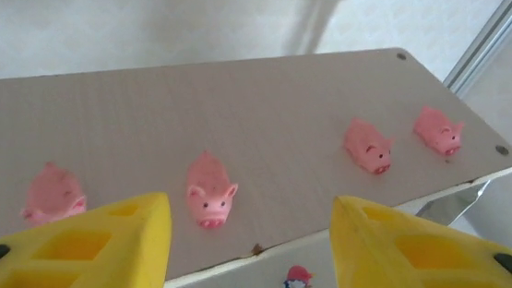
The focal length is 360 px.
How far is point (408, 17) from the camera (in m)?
0.634
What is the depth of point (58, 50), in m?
0.480
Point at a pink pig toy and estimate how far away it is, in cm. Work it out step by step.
Position in the image: (209, 189)
Endpoints: (190, 166), (227, 217)
Apparent span = sqrt((227 - 190)^2 + (217 - 166)^2) = 63 px
Actual span: about 4.3 cm
Depth = focal length * actual span / apparent span = 360 * 4.3 / 63 = 24.6 cm
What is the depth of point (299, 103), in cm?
35.4
